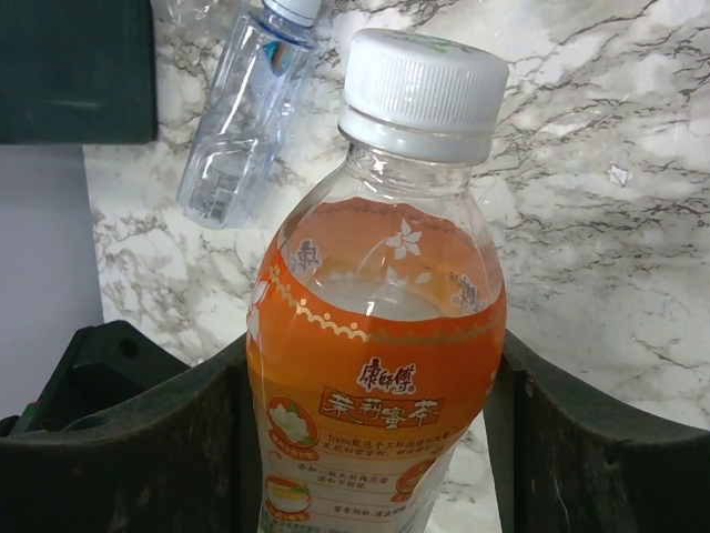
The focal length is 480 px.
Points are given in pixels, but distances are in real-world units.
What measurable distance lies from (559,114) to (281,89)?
0.667 feet

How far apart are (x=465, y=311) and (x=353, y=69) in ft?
0.174

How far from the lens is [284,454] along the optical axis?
0.106 meters

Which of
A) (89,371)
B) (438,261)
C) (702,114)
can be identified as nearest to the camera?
(438,261)

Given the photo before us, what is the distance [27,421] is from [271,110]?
0.262 m

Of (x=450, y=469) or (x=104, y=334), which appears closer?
(x=104, y=334)

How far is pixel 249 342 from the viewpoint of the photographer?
10.6 centimetres

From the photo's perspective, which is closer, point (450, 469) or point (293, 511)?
point (293, 511)

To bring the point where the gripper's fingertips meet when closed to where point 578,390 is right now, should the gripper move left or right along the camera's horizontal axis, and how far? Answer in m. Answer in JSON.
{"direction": "right", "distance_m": 0.035}

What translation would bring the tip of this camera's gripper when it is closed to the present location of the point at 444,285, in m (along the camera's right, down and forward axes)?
(0.010, -0.016, -0.056)

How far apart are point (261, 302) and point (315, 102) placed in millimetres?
269

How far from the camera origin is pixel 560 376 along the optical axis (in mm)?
94

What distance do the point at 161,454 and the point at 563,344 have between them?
0.225 meters

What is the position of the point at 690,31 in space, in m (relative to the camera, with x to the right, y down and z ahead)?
(0.141, -0.099, 0.188)

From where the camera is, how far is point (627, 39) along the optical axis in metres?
0.205

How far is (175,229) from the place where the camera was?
496 mm

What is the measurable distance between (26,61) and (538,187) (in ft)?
1.287

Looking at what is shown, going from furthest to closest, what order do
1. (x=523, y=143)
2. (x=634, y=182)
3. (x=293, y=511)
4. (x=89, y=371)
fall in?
(x=523, y=143), (x=634, y=182), (x=89, y=371), (x=293, y=511)

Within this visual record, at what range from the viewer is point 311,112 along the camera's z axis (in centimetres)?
34.6

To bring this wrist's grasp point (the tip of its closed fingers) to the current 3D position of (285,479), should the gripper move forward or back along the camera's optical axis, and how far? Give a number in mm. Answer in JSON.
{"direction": "back", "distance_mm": 39}

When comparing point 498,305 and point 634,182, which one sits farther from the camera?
point 634,182

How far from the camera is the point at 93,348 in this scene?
17.2 cm

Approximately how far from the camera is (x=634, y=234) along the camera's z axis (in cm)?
21.5

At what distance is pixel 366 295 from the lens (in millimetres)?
90

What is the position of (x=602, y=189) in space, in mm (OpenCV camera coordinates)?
(120, -37, 221)

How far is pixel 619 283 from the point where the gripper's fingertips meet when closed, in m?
0.142

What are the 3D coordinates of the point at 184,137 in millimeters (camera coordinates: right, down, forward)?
(-155, -119, 458)
